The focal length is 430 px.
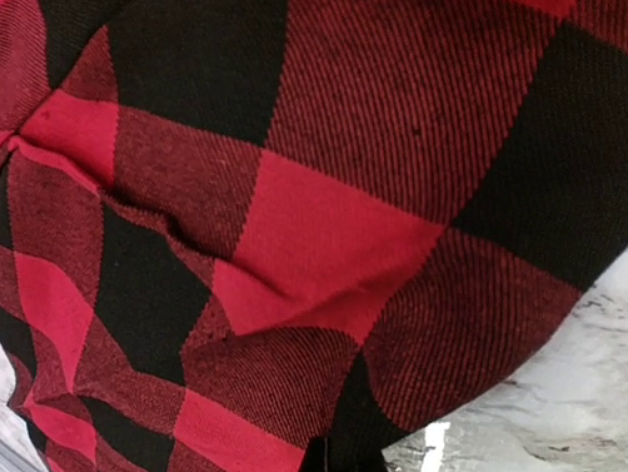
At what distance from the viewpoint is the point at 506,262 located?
0.210 feet

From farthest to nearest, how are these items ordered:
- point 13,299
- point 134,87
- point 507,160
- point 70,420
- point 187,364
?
1. point 70,420
2. point 13,299
3. point 187,364
4. point 134,87
5. point 507,160

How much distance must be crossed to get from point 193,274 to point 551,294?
2.80 inches

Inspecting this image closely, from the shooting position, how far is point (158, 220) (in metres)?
0.090

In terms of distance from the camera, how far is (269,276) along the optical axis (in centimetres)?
8.4

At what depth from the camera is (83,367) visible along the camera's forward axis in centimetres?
12.7

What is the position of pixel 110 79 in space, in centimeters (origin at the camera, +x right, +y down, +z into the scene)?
(-4.4, -3.4, 8.2)

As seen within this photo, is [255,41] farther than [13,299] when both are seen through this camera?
No

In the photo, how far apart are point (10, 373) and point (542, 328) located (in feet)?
0.786

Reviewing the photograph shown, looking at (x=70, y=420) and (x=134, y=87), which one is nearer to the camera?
(x=134, y=87)

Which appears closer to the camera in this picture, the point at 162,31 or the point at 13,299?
the point at 162,31

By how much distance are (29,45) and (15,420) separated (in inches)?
9.42

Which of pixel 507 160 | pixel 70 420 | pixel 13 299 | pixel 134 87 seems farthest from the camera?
pixel 70 420

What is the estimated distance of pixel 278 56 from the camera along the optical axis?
0.067m

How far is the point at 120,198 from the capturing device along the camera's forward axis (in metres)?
0.095

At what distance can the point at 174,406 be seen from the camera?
0.115 metres

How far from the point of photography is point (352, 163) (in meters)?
0.070

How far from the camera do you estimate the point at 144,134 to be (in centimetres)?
8.6

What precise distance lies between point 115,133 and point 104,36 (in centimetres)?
2.2

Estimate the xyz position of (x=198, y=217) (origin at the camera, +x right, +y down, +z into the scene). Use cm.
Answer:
(-2.4, -0.4, 8.7)

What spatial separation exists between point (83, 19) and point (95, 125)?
0.99 inches

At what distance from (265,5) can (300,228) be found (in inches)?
1.54

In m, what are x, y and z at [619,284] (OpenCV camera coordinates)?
(0.054, 0.009, 0.063)
